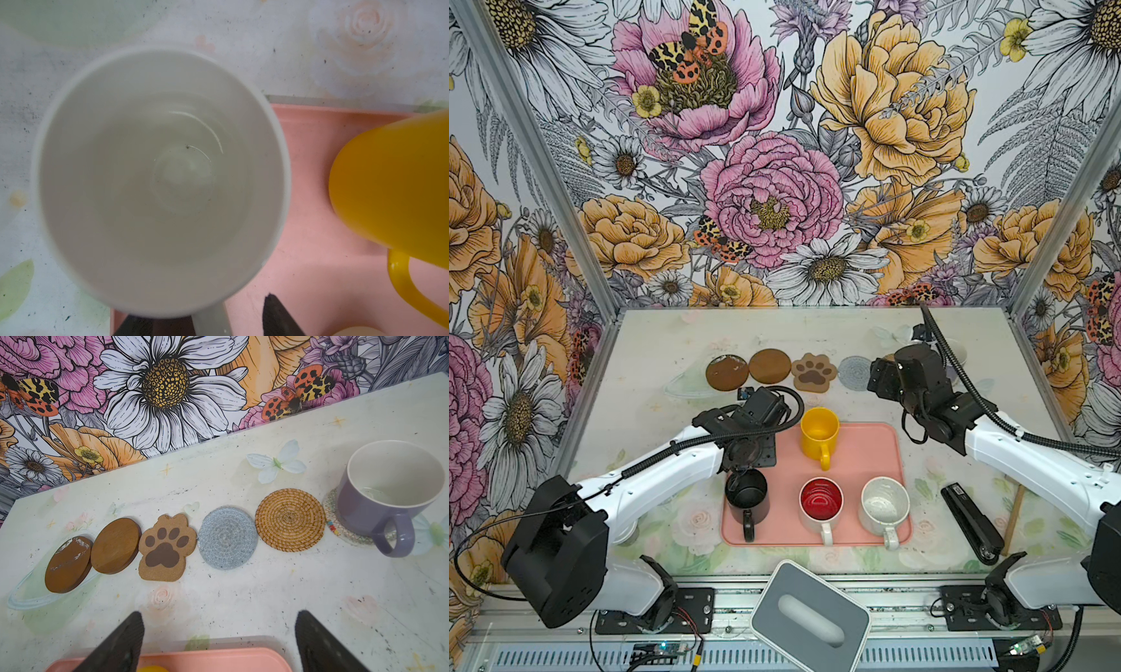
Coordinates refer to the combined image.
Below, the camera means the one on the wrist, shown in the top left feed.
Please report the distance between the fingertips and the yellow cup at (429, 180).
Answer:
It measures 110 mm.
